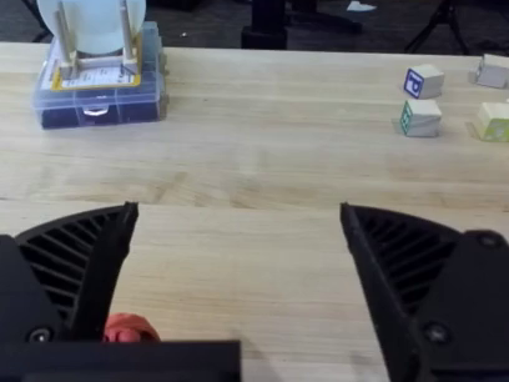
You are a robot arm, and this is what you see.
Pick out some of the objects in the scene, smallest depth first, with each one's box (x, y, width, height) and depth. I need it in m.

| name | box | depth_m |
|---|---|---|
| wooden letter block | [399, 100, 43, 37] | 0.468 |
| clear plastic organizer box | [34, 21, 131, 108] | 0.486 |
| wooden letter block | [404, 64, 40, 35] | 0.526 |

